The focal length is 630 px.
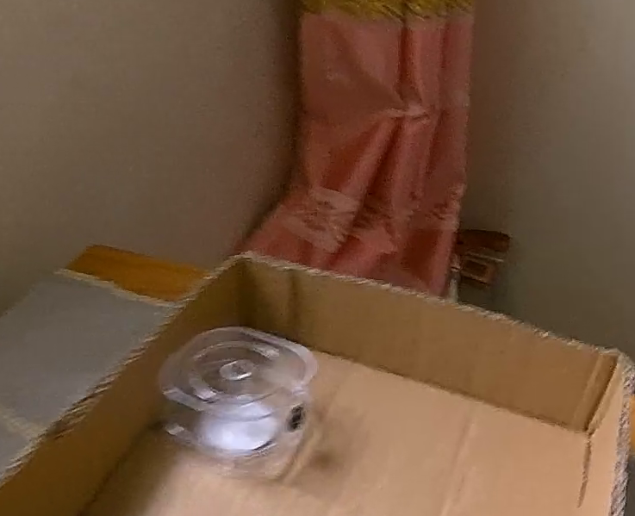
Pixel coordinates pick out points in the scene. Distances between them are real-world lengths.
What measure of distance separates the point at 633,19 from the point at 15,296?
38.07 inches

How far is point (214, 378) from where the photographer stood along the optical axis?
0.329m

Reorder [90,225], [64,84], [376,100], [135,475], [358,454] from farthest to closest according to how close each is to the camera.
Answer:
[376,100] > [90,225] > [64,84] > [358,454] > [135,475]

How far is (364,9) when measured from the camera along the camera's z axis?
2.511 ft

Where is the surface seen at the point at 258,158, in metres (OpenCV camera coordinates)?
(-0.082, -0.145, 0.914)

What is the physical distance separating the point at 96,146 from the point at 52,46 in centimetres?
12.1

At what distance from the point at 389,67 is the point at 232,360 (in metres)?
0.576

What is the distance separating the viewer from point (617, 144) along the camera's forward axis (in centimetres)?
101.2

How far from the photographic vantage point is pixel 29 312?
1.509 ft

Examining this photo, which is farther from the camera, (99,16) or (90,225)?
(90,225)

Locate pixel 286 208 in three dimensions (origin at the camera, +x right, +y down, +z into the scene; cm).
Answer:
(-4.4, -7.3, 93.7)

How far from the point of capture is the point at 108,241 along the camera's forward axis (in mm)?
660

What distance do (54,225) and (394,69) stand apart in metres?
0.467

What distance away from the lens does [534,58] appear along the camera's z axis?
101.5cm

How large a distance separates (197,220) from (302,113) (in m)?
0.248

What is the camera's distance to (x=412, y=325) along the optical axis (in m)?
0.382

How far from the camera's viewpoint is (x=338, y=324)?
1.317 ft

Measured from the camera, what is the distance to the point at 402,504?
0.316 m

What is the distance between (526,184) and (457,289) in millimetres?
233

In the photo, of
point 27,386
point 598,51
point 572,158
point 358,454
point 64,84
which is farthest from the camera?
point 572,158

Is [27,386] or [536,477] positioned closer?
[536,477]

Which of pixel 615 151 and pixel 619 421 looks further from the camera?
pixel 615 151

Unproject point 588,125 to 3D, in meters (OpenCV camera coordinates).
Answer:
(0.461, -0.245, 1.023)
